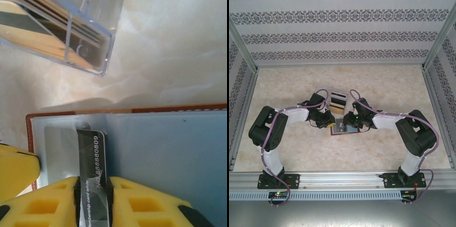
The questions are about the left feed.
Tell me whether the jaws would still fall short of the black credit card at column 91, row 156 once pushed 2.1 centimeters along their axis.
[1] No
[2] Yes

1

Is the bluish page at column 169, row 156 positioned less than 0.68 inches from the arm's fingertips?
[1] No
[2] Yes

1

